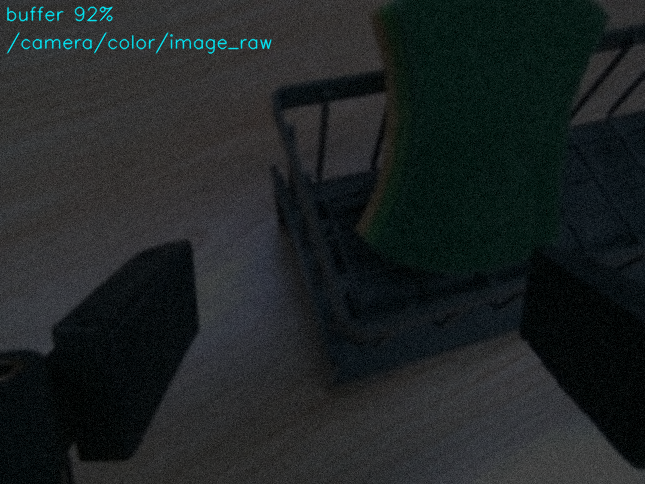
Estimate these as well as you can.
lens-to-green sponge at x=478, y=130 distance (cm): 14.7
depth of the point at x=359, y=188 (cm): 21.9
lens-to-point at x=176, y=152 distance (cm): 26.2
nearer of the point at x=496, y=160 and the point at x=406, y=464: point at x=496, y=160
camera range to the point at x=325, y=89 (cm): 15.7
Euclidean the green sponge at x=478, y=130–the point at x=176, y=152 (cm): 18.3
